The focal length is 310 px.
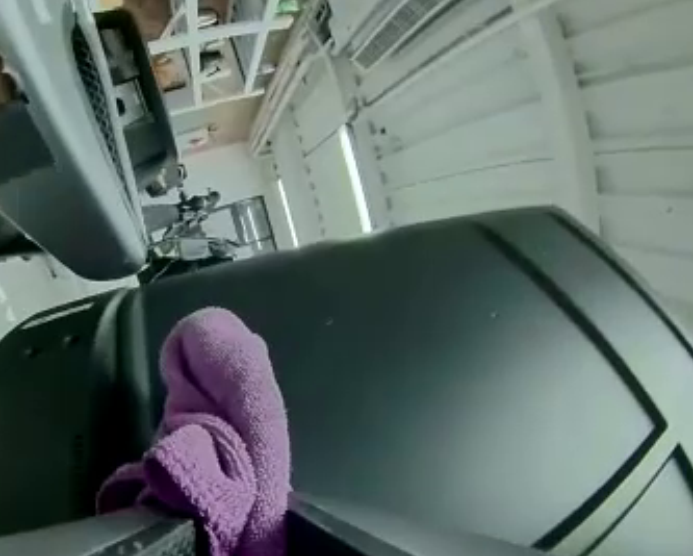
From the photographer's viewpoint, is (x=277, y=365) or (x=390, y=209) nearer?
(x=277, y=365)

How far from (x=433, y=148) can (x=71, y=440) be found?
2.620 meters

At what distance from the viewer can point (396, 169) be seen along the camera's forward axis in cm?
285.3

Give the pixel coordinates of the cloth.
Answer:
(221, 500)

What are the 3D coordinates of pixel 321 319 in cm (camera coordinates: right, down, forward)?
(-1.6, 2.7, 20.5)

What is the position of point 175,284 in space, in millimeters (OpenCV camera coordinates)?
(-133, 2, 224)

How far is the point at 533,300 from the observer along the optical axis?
0.246 m

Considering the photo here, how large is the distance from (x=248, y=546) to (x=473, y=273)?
0.245 metres

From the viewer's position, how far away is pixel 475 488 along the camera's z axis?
139 millimetres

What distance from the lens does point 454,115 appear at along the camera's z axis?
2.086 meters

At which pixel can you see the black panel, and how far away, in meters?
(460, 352), 0.199 meters

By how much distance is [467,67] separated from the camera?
6.070 feet

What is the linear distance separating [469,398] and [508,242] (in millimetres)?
185

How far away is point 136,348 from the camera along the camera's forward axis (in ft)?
0.552

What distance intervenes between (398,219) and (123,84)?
2816 millimetres

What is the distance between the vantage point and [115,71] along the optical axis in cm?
35.5

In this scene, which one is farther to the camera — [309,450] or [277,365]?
[277,365]

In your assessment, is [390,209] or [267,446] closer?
[267,446]

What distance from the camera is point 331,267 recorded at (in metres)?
0.248
